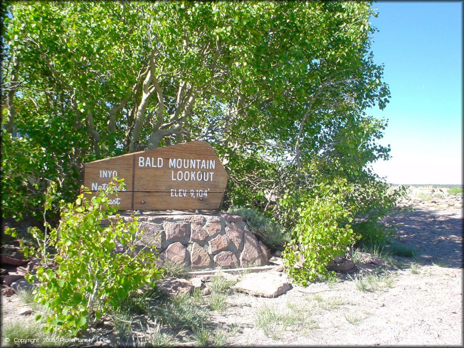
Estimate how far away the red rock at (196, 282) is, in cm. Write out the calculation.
Edges: (190, 282), (203, 283)
Physical size ≈ 17.9 cm
Apparent size = √((203 - 190)² + (283 - 282)²) = 13 px
Focal length ≈ 390 px
Depth = focal length · physical size / apparent size = 390 · 17.9 / 13 = 537.0 cm
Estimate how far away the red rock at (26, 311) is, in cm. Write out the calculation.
Edges: (18, 313), (33, 310)
Physical size ≈ 16.2 cm
Apparent size = √((33 - 18)² + (313 - 310)²) = 15 px
Depth = focal length · physical size / apparent size = 390 · 16.2 / 15 = 421.2 cm
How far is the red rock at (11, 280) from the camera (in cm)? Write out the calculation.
Edges: (2, 284), (20, 274)
Physical size ≈ 25.4 cm
Apparent size = √((20 - 2)² + (284 - 274)²) = 21 px
Depth = focal length · physical size / apparent size = 390 · 25.4 / 21 = 471.7 cm
